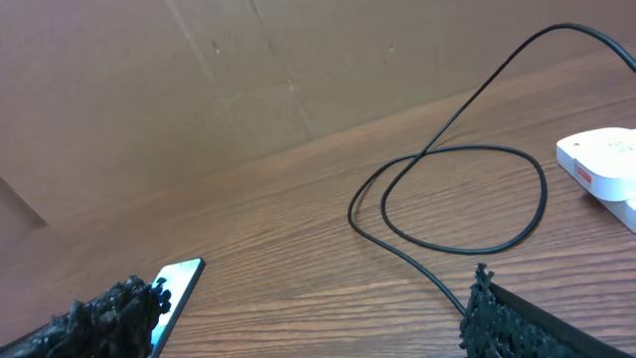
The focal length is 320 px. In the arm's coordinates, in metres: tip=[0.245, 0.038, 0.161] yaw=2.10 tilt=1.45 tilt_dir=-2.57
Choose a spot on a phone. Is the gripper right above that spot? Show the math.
Phone: pixel (182, 272)
Spot straight below the gripper: below the image
Error right in the image ≈ -0.264 m
Error up in the image ≈ 0.236 m
Image right, in the arm's axes = (cos(yaw), sin(yaw)) = (cos(2.10), sin(2.10)) = (-0.505, 0.863)
Image up, in the arm's axes = (-sin(yaw), cos(yaw)) = (-0.863, -0.505)
Move = error right × image right + error up × image up = -0.264 × (-0.505, 0.863) + 0.236 × (-0.863, -0.505) = (-0.070, -0.347) m
New position = tip + move = (0.245, 0.038) + (-0.070, -0.347) = (0.175, -0.309) m
Distance to move = √((-0.070)² + (-0.347)²) = 0.354 m
Lined up (within 0.02 m)? 0.354 ≥ 0.02, so no
